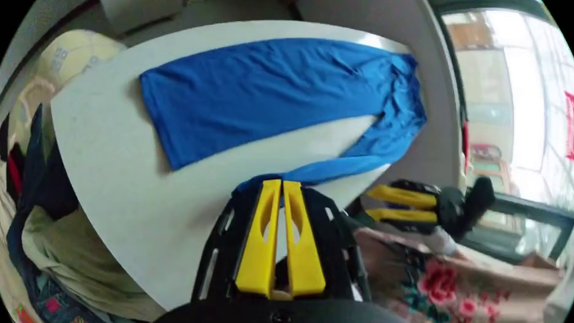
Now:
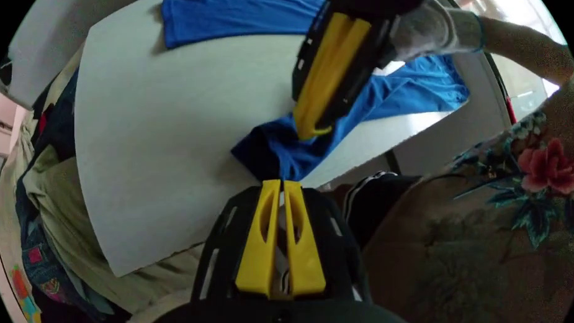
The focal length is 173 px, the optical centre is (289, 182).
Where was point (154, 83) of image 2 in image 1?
[176, 209]
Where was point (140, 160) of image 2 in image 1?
[187, 263]
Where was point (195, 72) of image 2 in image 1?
[209, 197]
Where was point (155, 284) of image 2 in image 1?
hidden
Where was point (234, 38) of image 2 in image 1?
[233, 152]
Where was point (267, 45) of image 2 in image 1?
[261, 156]
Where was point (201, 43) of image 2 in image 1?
[204, 161]
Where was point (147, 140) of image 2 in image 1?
[188, 252]
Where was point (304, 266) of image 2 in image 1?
on the gripper
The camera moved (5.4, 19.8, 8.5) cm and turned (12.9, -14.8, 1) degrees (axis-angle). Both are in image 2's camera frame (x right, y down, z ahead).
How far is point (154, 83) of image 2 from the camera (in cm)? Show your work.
Same point in image 1: (176, 209)
Lens distortion: too large to triangulate
Depth ≈ 14.0 cm
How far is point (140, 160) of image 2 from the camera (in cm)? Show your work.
Same point in image 1: (187, 263)
Lens distortion: too large to triangulate
Depth ≈ 13.5 cm
